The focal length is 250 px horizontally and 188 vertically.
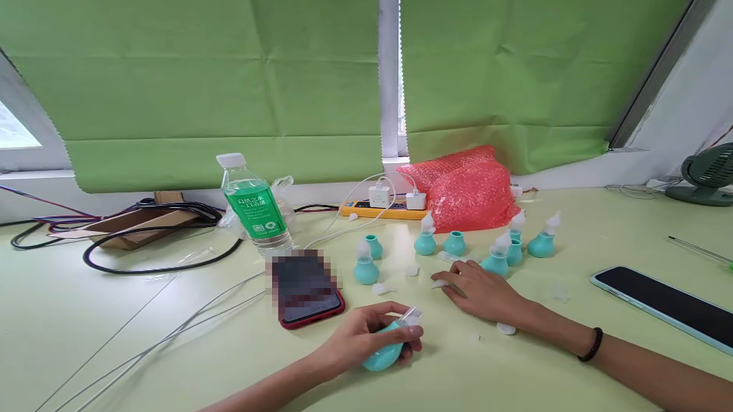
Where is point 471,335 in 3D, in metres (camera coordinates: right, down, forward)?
(0.119, 0.193, 0.250)

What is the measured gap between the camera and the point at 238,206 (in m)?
0.373

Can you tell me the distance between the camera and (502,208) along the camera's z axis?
19.96 inches

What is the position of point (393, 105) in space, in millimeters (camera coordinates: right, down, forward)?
(68, -322, 626)

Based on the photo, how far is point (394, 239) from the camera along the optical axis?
0.478 meters

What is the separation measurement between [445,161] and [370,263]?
1.312ft

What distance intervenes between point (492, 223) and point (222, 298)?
1.672ft

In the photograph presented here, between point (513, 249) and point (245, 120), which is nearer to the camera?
point (513, 249)

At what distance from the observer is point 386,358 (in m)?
0.212

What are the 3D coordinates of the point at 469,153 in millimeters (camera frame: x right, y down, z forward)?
(251, -166, 595)

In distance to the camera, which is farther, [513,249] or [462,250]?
[462,250]

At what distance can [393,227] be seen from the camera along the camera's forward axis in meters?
0.531

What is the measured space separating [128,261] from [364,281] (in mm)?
443

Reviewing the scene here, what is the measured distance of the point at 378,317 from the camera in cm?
24.4

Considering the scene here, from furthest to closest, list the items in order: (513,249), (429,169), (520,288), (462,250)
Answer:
(429,169), (462,250), (513,249), (520,288)

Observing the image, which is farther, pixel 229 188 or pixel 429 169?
pixel 429 169

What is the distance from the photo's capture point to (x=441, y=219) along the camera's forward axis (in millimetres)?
486

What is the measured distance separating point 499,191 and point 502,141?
200 millimetres

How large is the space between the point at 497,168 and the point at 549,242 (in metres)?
0.237

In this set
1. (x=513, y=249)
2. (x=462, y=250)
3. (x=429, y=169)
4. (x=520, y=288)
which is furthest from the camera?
(x=429, y=169)

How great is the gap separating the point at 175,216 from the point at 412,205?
1.674 feet

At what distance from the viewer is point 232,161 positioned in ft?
1.176

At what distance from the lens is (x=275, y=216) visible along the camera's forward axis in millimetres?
402
